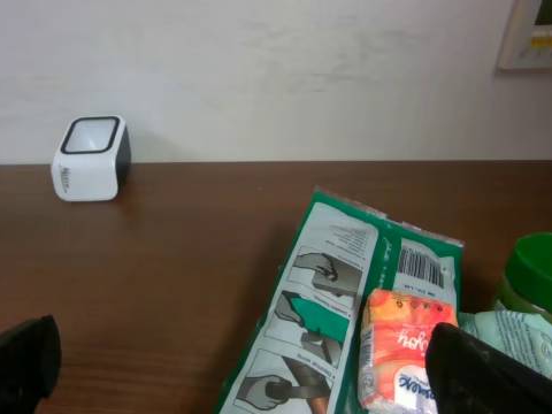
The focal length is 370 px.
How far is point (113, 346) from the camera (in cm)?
30.4
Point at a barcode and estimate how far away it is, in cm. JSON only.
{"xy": [419, 266], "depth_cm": 30.2}
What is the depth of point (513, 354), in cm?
23.3
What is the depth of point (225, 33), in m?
0.54
